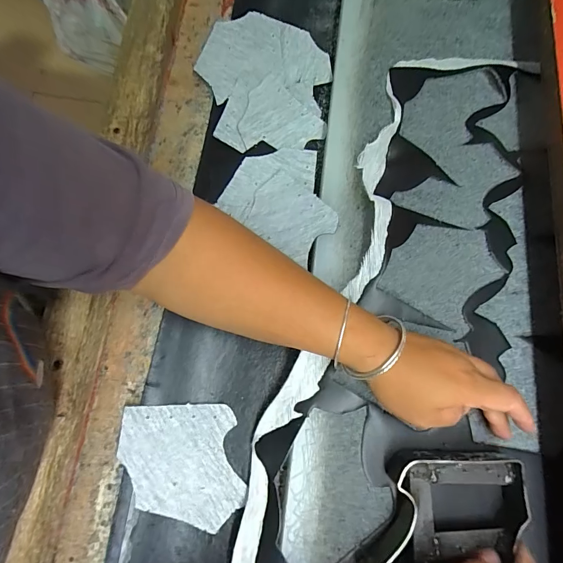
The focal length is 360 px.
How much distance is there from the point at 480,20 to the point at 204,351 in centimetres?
50.9

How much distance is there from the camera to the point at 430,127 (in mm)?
398

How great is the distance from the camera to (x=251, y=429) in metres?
0.363

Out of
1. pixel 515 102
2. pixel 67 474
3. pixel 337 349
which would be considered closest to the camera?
pixel 337 349

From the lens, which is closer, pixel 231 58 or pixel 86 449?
pixel 86 449

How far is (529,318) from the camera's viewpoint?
0.357 meters

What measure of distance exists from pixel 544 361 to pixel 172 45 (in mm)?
530

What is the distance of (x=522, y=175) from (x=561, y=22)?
15.5cm

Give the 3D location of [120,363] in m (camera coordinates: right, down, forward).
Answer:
(-0.153, 0.078, 0.356)

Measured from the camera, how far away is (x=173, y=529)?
0.339 metres

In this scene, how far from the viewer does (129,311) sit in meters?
0.366

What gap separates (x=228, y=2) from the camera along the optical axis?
434 millimetres

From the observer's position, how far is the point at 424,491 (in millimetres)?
308

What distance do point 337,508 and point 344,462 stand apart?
1.42 inches

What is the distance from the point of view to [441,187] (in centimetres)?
38.2

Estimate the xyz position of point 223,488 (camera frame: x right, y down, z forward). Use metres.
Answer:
(-0.053, 0.191, 0.348)

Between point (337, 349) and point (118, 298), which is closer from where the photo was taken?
point (337, 349)

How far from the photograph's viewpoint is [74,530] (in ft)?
1.069

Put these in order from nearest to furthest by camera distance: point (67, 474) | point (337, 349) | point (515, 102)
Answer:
1. point (337, 349)
2. point (67, 474)
3. point (515, 102)

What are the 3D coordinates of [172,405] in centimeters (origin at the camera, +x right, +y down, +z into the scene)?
(-10.2, 11.6, 35.1)

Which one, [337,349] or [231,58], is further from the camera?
[231,58]

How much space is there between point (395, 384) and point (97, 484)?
0.274 m

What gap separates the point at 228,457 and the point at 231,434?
20 mm
